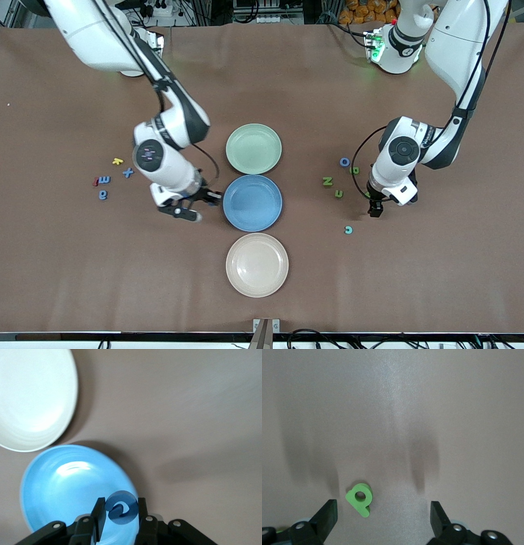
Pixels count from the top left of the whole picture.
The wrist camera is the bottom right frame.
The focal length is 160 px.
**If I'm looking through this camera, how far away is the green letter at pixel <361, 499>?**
About 16.8 centimetres.

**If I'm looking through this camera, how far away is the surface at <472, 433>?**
About 16.7 centimetres.

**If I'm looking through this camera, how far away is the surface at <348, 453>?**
About 16.4 centimetres.

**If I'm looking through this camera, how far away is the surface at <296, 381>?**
About 15.5 centimetres.

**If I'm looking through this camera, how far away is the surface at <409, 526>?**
About 17.4 centimetres.

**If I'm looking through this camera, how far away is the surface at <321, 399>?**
About 15.8 centimetres.

